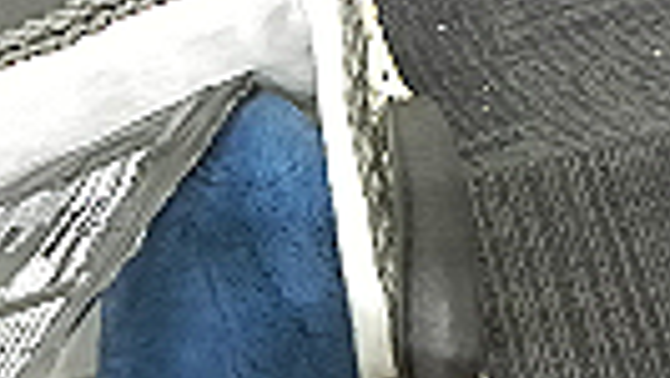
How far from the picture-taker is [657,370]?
23.8 cm

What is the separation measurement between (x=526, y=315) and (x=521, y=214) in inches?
2.42

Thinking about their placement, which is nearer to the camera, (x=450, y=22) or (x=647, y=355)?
(x=647, y=355)

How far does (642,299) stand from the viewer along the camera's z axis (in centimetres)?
24.6

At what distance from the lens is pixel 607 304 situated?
251 mm

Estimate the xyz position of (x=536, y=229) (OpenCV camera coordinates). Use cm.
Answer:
(12.5, 2.5, 27.0)

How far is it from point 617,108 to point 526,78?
5.6 centimetres

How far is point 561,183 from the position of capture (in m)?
0.269

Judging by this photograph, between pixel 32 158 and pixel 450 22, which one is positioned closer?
pixel 32 158

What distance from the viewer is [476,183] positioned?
285 mm

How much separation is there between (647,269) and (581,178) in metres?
0.062

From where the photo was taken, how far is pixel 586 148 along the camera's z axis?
267 millimetres

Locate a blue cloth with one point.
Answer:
(234,289)

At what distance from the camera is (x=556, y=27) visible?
285mm

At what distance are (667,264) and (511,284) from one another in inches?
3.33

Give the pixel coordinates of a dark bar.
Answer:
(435,264)

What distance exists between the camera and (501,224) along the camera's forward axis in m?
0.277

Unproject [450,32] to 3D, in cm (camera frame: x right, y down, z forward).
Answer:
(8.2, -11.0, 30.9)
